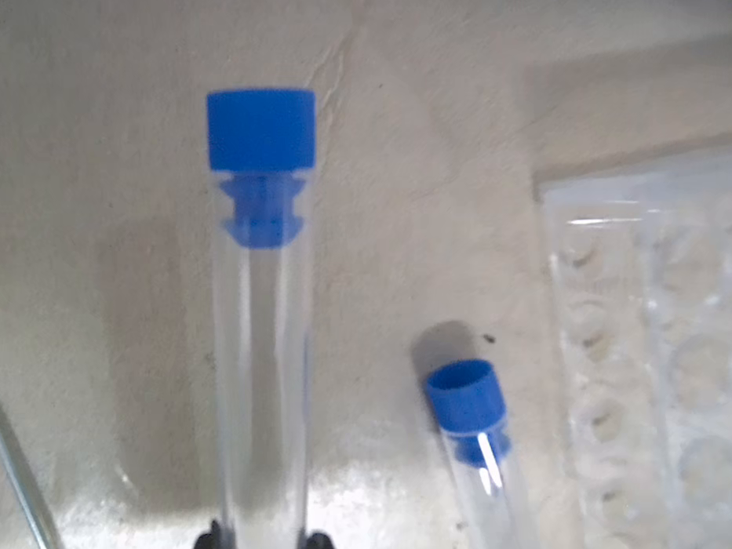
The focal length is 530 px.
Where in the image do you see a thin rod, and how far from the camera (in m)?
[4,448], 0.106 m

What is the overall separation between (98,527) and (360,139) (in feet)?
0.339

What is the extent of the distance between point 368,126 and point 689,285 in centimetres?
8.8

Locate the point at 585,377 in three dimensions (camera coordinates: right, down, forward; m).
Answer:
(0.052, 0.024, 0.142)

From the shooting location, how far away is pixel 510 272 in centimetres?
13.3

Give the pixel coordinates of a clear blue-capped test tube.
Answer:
(259, 342)

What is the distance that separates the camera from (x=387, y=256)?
0.410 ft

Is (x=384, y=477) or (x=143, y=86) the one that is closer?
(x=143, y=86)

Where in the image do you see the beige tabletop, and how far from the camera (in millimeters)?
(78,16), 101 millimeters

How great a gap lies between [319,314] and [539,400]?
59mm

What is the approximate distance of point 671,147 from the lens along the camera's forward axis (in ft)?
0.459

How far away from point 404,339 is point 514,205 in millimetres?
39

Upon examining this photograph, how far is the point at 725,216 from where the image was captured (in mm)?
146

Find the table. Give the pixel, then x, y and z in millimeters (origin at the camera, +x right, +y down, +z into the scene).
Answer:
[37,56], at (-69, -43, 100)

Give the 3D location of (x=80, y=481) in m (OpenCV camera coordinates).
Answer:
(-0.066, 0.045, 0.112)

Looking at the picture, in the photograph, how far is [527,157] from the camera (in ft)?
0.429

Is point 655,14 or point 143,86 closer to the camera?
point 143,86

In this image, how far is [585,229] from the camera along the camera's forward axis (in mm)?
136

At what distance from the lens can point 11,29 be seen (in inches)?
3.85

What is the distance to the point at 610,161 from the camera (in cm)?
13.6
